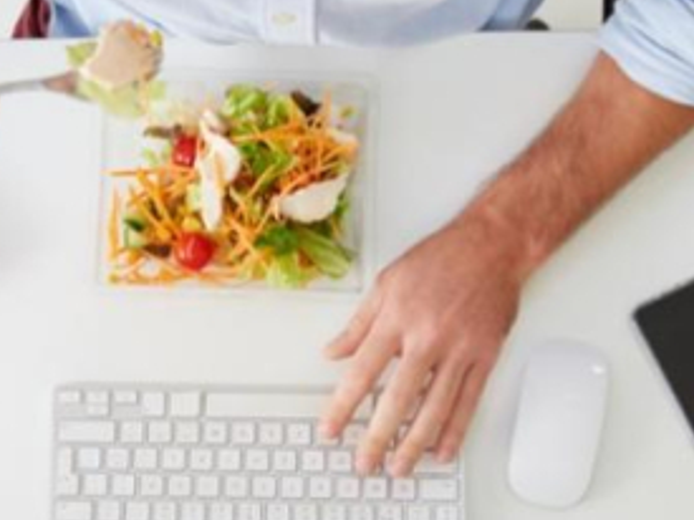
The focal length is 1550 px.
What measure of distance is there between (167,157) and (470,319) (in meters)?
0.25

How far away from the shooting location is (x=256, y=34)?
1.28 meters

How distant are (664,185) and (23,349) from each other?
49cm

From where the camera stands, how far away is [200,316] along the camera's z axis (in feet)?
3.74

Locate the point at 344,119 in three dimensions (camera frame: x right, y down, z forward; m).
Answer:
(0.00, -0.11, 1.18)

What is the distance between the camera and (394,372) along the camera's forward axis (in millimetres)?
1122

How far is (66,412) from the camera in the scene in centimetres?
111

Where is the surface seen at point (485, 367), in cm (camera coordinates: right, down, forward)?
(10, 8, 113)

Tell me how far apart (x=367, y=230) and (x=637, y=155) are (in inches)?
8.1

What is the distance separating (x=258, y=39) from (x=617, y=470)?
448 mm

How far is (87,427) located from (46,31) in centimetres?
45

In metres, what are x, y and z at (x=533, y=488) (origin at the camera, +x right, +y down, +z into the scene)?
(0.13, 0.16, 1.12)

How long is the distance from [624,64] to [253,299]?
0.32 meters

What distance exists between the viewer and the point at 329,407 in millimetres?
1125

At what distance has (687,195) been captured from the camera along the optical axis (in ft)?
3.91

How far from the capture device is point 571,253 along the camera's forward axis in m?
1.17

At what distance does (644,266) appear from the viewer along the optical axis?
1175mm

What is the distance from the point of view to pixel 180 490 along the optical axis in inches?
43.4
